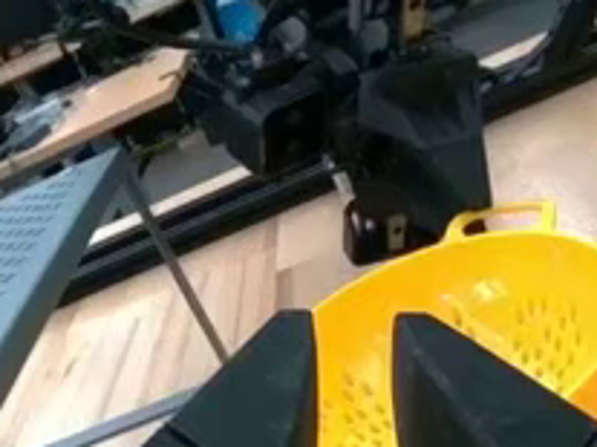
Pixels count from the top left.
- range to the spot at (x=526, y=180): 0.62 m.
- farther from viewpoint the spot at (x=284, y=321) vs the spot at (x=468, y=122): The spot at (x=468, y=122).
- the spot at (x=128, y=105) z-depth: 2.11 m.
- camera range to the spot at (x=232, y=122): 0.47 m.
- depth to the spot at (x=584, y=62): 0.74 m.
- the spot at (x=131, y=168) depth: 0.49 m.
